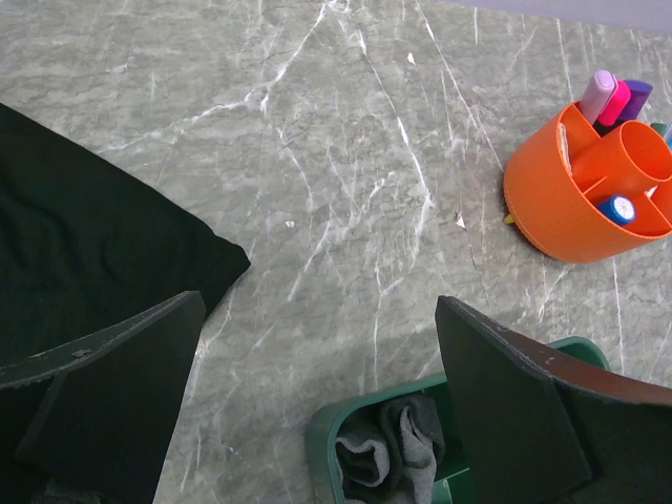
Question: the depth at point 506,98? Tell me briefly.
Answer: Estimated at 49.7cm.

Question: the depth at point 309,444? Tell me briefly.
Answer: Estimated at 30.4cm.

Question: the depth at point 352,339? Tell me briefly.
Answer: Estimated at 34.3cm.

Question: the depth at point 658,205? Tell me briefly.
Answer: Estimated at 40.5cm.

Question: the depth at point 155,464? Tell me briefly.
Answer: Estimated at 11.3cm.

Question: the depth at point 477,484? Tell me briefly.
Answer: Estimated at 10.7cm.

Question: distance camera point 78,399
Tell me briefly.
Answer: Roughly 7.8cm from the viewpoint.

